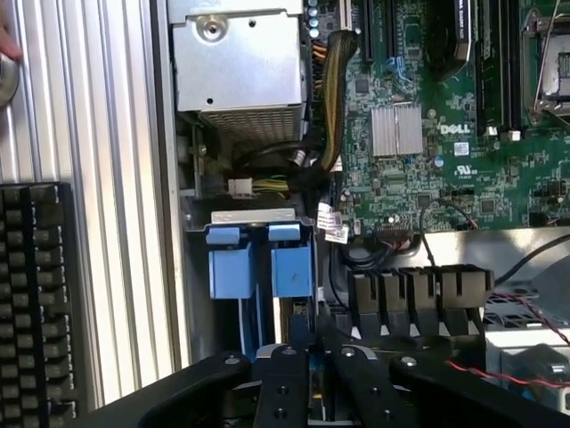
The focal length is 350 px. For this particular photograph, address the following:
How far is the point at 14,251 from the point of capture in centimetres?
31.8

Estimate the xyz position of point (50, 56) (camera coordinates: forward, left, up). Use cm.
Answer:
(34.4, 23.3, 16.0)

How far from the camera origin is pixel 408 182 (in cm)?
31.9

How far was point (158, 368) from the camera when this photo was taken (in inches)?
14.26

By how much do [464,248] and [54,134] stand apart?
41.8 cm

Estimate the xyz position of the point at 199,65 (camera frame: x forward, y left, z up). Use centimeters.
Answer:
(17.3, 4.2, 7.6)

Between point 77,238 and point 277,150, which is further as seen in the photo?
point 77,238

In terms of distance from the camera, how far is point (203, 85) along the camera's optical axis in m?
0.17

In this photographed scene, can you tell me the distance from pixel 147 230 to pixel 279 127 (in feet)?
0.66

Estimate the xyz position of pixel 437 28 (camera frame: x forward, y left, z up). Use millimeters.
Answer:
(275, -121, 150)

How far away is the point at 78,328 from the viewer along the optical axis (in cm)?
34.7

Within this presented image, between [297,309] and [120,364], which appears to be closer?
[297,309]

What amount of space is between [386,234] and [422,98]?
0.417 ft

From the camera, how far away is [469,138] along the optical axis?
12.44 inches

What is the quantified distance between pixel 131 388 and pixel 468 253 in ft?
1.21

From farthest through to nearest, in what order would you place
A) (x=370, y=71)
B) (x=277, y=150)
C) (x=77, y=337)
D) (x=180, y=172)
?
1. (x=77, y=337)
2. (x=370, y=71)
3. (x=277, y=150)
4. (x=180, y=172)

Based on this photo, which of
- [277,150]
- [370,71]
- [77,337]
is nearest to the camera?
[277,150]

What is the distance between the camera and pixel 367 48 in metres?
0.31

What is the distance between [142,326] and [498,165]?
379 mm

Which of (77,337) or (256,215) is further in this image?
(77,337)

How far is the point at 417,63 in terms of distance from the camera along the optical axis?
313 millimetres

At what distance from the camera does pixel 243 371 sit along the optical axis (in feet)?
0.32

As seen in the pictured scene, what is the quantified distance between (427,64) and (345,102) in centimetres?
12.7
